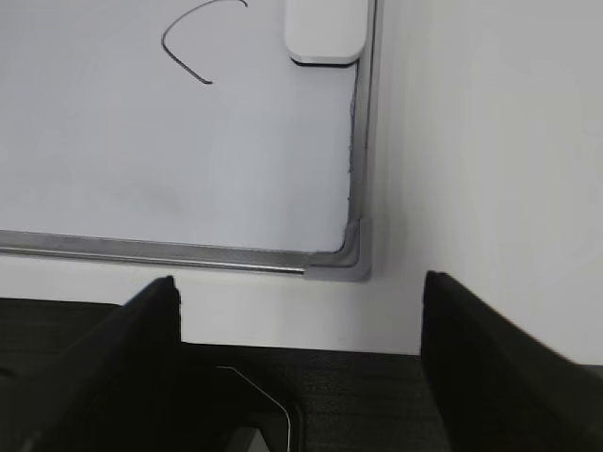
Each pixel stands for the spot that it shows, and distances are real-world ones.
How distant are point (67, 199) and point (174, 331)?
29.1 cm

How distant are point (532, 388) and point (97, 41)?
41.6cm

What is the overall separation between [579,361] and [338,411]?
84.5 cm

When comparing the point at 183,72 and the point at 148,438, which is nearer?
the point at 148,438

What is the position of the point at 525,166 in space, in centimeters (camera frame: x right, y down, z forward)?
(16.8, -3.2, 35.3)

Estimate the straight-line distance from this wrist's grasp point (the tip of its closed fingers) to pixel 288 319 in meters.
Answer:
0.220

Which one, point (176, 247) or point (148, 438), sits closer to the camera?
point (148, 438)

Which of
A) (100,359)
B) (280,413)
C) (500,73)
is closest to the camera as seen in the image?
(100,359)

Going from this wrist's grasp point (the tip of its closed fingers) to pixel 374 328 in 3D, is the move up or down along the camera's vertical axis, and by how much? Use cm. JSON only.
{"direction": "down", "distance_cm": 6.0}

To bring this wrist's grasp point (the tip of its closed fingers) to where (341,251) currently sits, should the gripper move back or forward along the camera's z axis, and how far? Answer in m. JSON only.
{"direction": "forward", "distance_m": 0.214}

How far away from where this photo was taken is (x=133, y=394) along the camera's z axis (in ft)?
0.290

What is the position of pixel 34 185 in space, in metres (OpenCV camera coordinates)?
(-0.209, -0.018, 0.363)

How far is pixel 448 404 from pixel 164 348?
6.5cm

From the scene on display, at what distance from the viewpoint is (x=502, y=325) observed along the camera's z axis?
0.093 m

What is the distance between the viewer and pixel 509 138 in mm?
358

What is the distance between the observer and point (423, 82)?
37.2cm

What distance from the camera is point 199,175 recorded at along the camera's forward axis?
1.177 ft

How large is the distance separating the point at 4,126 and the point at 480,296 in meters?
0.392

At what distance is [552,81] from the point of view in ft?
1.205

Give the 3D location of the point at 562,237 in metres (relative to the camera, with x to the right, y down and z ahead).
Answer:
(0.189, 0.021, 0.339)

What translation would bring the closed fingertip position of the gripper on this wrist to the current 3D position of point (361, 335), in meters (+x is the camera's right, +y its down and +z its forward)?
(0.042, 0.065, 0.209)

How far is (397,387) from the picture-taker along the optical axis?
1072 mm

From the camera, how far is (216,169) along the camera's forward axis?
0.359m

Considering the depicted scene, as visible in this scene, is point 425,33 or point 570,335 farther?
point 425,33

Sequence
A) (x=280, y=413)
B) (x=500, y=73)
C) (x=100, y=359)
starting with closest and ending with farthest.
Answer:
1. (x=100, y=359)
2. (x=500, y=73)
3. (x=280, y=413)

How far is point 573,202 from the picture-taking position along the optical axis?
344 mm

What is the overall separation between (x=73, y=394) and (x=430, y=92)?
0.350m
